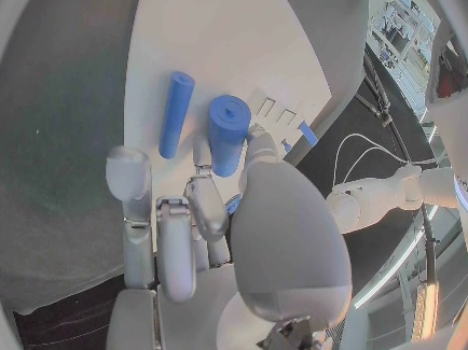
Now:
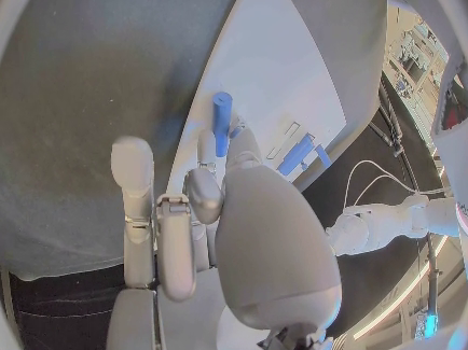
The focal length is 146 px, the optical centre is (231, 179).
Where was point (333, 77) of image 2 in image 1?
[313, 41]
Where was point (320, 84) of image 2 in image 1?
[297, 50]
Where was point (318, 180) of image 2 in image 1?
[305, 158]
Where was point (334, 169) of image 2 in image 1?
[321, 146]
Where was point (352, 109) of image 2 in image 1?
[336, 81]
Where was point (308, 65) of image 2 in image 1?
[279, 24]
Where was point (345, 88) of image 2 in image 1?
[328, 56]
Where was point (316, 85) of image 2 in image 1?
[292, 51]
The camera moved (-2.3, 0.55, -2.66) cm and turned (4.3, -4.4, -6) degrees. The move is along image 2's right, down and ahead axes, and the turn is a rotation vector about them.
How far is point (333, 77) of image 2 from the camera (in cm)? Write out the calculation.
Same point in image 1: (313, 41)
Lens distortion: too large to triangulate
Depth ≈ 13.9 cm
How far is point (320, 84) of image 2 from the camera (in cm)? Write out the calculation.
Same point in image 1: (297, 50)
Lens distortion: too large to triangulate
Depth ≈ 14.0 cm
